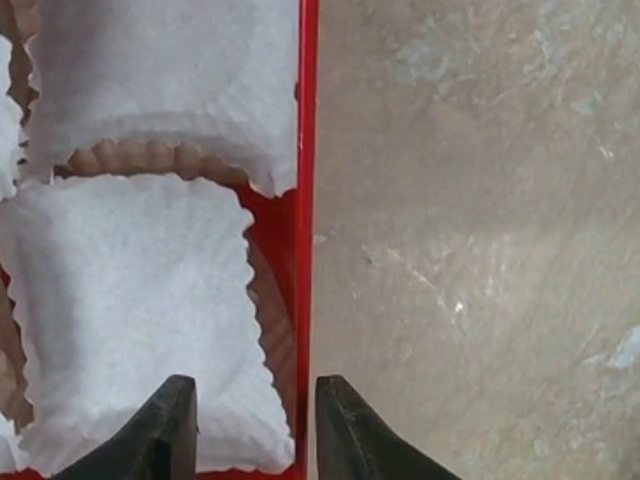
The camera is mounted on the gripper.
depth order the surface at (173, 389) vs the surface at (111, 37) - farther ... The surface at (111, 37)
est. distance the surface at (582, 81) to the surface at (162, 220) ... 10.7 centimeters
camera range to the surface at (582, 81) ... 19.2 centimeters
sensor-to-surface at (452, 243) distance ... 20.3 centimeters
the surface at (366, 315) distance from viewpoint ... 20.7 centimeters
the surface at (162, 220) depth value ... 18.8 centimeters
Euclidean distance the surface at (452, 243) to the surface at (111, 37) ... 9.8 centimeters
